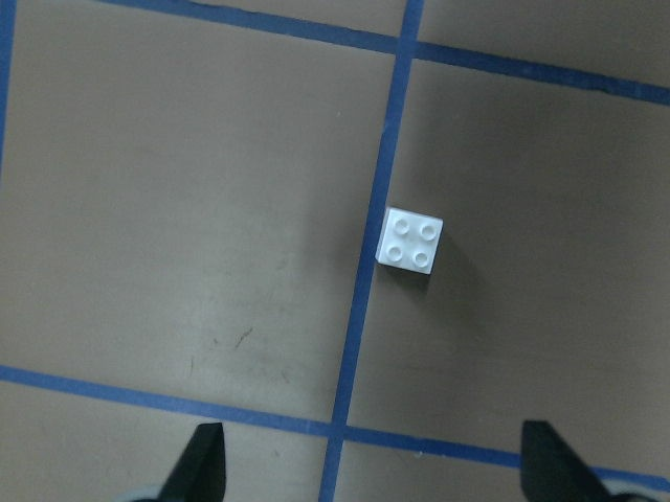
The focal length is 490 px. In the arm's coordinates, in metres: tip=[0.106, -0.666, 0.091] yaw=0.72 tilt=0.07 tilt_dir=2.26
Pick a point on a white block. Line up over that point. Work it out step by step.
White block: pixel (410, 234)
Spot straight below the gripper: (359, 338)
Gap right in the picture ≈ 0.029 m
Gap up in the picture ≈ 0.062 m
Picture right, in the arm's axes = (cos(yaw), sin(yaw)) = (cos(0.72), sin(0.72)) = (0.752, 0.659)
Picture up, in the arm's axes = (-sin(yaw), cos(yaw)) = (-0.659, 0.752)
Move = gap right × picture right + gap up × picture up = 0.029 × (0.752, 0.659) + 0.062 × (-0.659, 0.752) = (-0.019, 0.066) m
Target = tip + move = (0.106, -0.666) + (-0.019, 0.066) = (0.087, -0.600) m
Distance to move = √((-0.019)² + 0.066²) = 0.069 m
Lined up before the move (within 0.02 m)? 0.069 ≥ 0.02, so no
